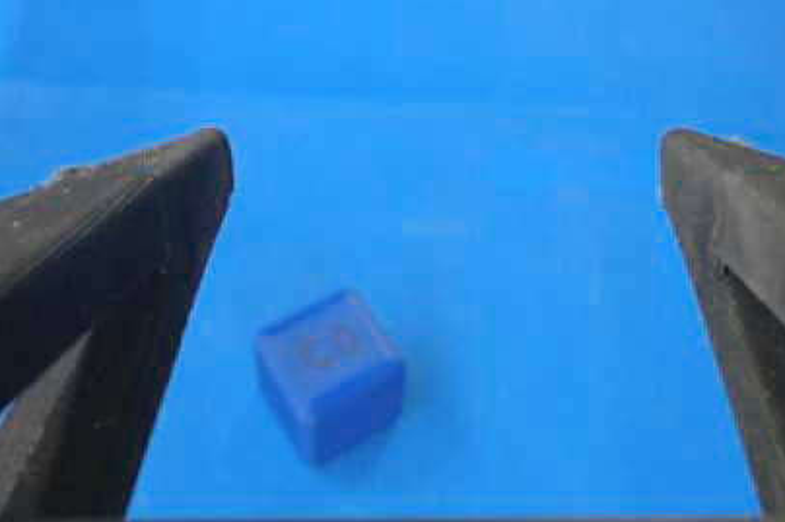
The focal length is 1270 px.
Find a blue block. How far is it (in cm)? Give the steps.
Position in the image: (333, 369)
Endpoints: (299, 313), (366, 435)
Span in the image = sqrt((366 - 299)**2 + (435 - 313)**2) = 139 px
Actual span ~ 4.9 cm
Distance from the camera = focal length * actual span / span in the image = 1270 * 4.9 / 139 = 44.8 cm
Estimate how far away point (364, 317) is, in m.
0.449
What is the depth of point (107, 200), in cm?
12.0
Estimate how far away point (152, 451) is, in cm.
44.3
